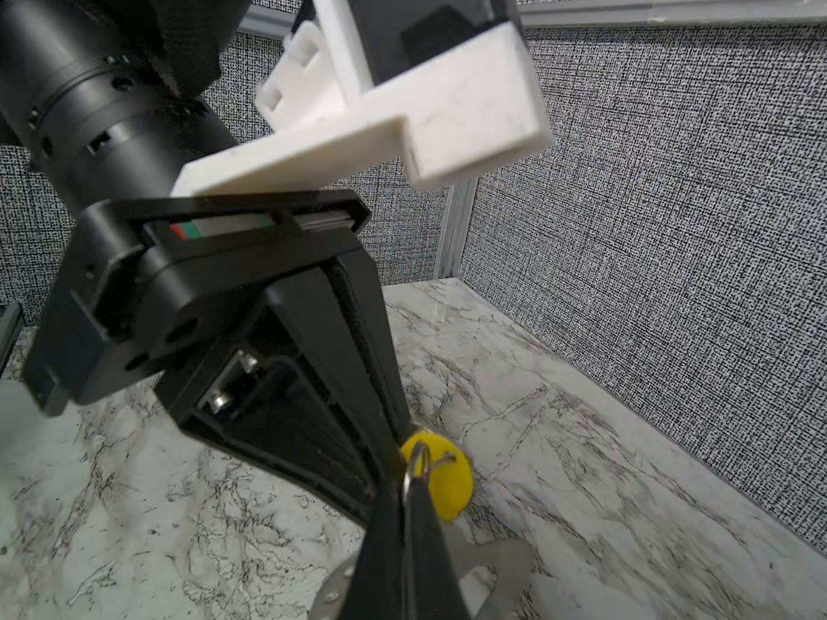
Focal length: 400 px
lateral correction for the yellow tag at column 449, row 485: Right: 1.3cm.
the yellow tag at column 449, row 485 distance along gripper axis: 1.3cm.
